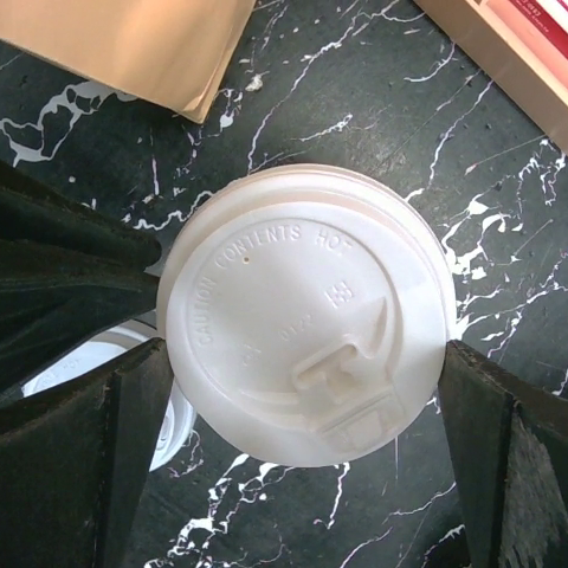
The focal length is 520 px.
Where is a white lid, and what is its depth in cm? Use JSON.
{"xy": [308, 302], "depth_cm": 14.2}
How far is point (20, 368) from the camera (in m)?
0.156
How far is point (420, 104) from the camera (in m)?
0.248
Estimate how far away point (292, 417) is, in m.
0.150
